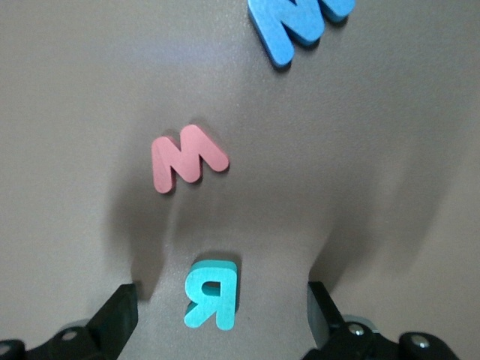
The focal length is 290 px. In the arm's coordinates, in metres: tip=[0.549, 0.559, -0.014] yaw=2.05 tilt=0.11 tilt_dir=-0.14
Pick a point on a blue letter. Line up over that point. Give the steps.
Blue letter: pixel (211, 300)
Spot straight below the gripper: (222, 286)
Gap right in the image: about -0.003 m
Gap up in the image: about 0.006 m (measured parallel to the ground, though from here the point appears below the landing spot)
Image right, in the arm's axes = (cos(yaw), sin(yaw)) = (cos(2.05), sin(2.05)) = (-0.461, 0.887)
Image up, in the arm's axes = (-sin(yaw), cos(yaw)) = (-0.887, -0.461)
Move = gap right * image right + gap up * image up = -0.003 * (-0.461, 0.887) + 0.006 * (-0.887, -0.461) = (-0.004, -0.005) m
Goal = tip + move = (0.549, 0.559) + (-0.004, -0.005) = (0.545, 0.554) m
Length of the move = sqrt((-0.004)^2 + (-0.005)^2) = 0.006 m
Lined up before moving (within 0.02 m)? 0.006 < 0.02, so yes
